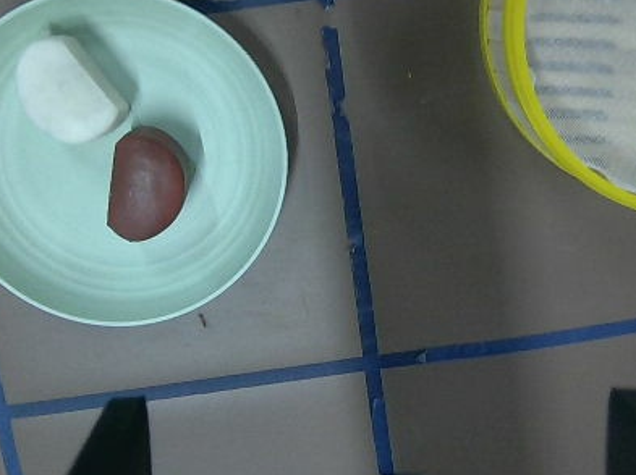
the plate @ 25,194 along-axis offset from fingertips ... 292 millimeters.
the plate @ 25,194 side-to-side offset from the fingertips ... 189 millimeters left.
